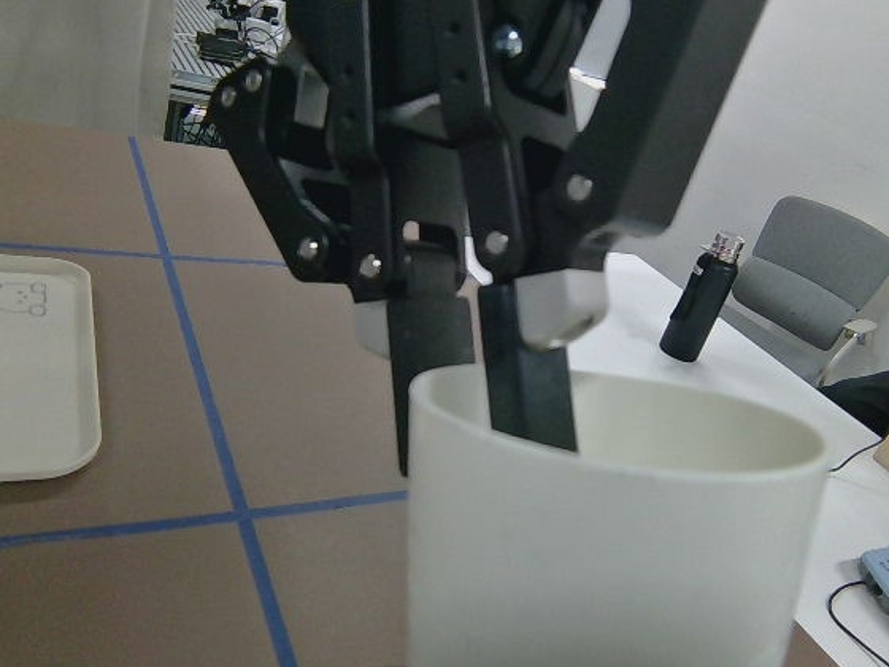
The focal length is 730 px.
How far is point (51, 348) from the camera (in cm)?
60.7
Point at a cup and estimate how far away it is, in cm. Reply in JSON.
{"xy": [637, 556], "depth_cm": 11.7}
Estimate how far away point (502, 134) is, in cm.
14.7
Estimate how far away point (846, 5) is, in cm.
256.3
